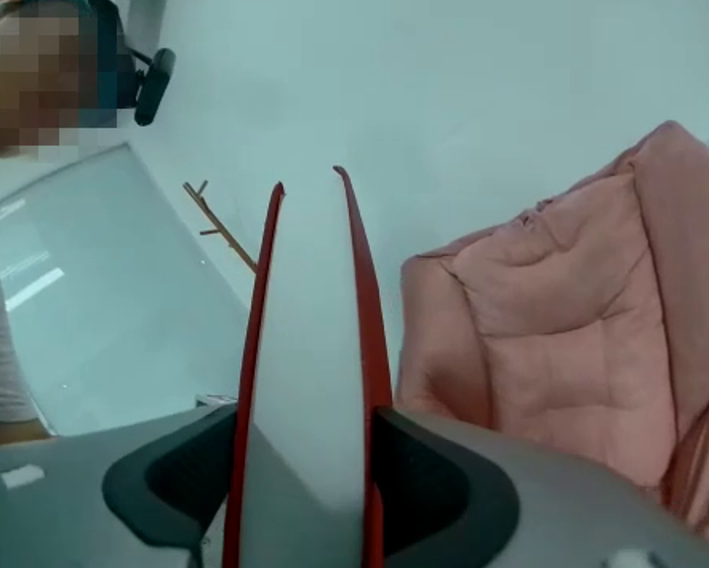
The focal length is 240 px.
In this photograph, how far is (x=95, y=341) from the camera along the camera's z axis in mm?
704

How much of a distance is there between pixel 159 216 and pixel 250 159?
0.63 metres

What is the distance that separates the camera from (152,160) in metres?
1.09

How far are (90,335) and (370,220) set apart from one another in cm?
133.7

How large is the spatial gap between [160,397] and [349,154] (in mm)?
1300

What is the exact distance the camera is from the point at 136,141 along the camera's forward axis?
104.4 cm

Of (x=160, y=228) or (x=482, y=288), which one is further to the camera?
(x=160, y=228)

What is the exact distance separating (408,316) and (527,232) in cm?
29.5

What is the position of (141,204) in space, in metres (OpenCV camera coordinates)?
(-1.158, -0.471, 1.003)

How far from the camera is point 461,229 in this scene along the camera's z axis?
70.1 cm

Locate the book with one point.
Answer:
[306, 370]

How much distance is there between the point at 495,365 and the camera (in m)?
0.47

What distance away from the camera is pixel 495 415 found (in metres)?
0.45

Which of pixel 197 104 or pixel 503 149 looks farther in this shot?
pixel 197 104

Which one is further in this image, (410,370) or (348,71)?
(348,71)

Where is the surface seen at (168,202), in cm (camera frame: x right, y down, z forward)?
(-104.3, -49.0, 110.7)

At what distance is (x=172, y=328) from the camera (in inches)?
37.69

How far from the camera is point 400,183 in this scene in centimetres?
73.1
